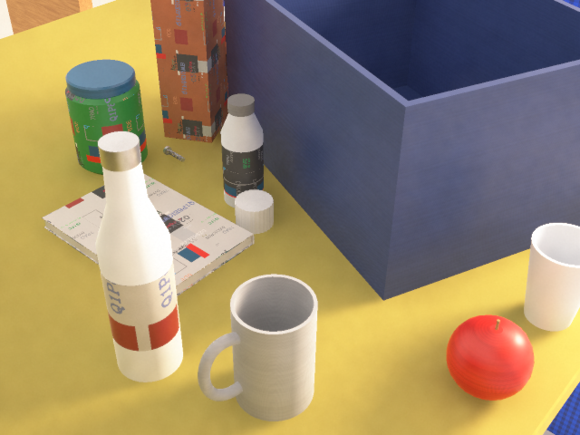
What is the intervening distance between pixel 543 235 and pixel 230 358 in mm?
319

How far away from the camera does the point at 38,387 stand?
654 mm

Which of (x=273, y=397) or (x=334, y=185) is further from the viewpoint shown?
(x=334, y=185)

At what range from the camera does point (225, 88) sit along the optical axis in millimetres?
1019

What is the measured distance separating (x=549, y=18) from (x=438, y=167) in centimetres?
28.9

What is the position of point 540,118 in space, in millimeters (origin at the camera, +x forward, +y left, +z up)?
(706, -240, 95)

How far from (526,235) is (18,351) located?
1.751ft

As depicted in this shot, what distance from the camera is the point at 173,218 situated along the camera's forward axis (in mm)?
833

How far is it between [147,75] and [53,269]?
46.9 cm

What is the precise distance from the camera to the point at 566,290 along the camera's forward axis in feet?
2.218

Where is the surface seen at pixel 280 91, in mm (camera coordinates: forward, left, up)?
(845, 11, 144)

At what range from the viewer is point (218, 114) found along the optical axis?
100.7 cm

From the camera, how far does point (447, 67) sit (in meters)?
1.032

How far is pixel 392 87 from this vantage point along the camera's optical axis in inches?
44.25

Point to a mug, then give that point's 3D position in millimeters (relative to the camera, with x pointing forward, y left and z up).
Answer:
(265, 355), at (580, 20, -109)

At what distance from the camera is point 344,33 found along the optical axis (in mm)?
1030

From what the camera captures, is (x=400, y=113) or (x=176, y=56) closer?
(x=400, y=113)

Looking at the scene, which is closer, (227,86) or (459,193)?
(459,193)
